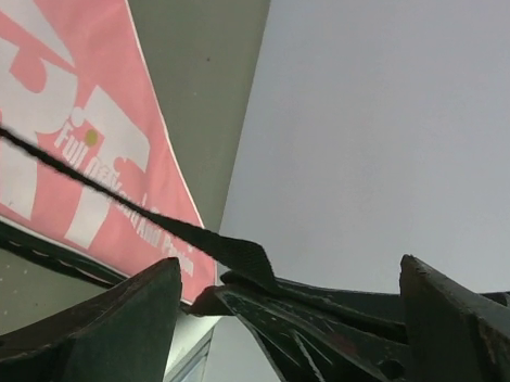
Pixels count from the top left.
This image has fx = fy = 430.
Operator: Which way, and how far, should the hand shift sideways to be centered on the strap at (x=63, y=169)?
Robot: left 14.2 cm
Operator: Would the strap at (x=63, y=169) remain out ahead of the end effector after it moves 20 cm forward? (yes/no)
Robot: no
